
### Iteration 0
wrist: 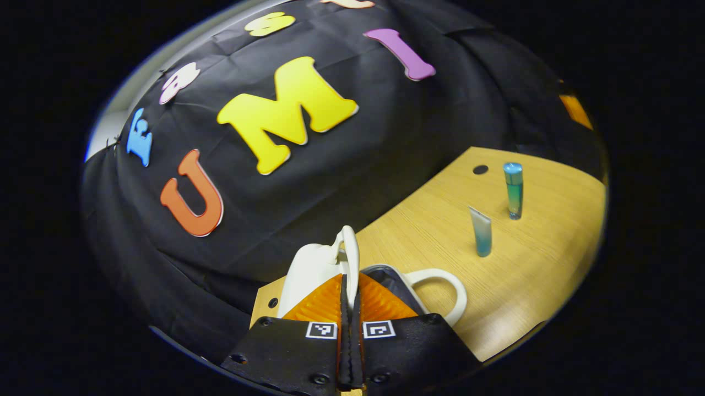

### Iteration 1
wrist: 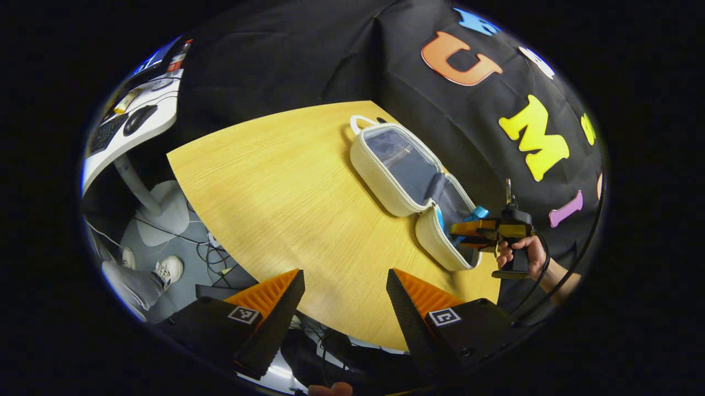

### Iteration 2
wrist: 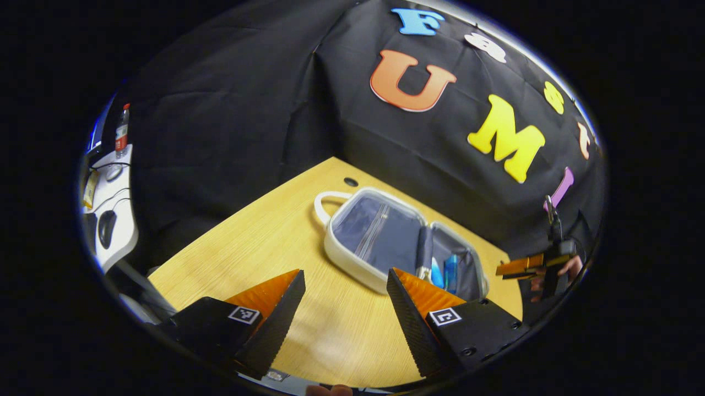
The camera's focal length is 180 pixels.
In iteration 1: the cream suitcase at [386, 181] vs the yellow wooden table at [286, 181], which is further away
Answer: cream suitcase
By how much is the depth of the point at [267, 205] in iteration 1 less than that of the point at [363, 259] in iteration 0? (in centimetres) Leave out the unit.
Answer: 23.4
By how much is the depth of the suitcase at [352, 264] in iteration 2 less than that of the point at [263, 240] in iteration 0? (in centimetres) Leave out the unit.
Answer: 24.8
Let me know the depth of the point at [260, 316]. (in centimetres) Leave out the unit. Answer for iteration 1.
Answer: 6.1
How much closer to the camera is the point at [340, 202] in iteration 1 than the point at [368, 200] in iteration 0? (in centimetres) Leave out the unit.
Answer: 24.7
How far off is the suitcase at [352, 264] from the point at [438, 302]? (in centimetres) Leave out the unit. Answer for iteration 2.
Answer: 17.9
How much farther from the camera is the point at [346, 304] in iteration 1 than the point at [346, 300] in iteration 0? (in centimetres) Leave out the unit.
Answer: 9.5
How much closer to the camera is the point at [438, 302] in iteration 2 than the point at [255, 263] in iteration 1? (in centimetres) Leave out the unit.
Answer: 7.9
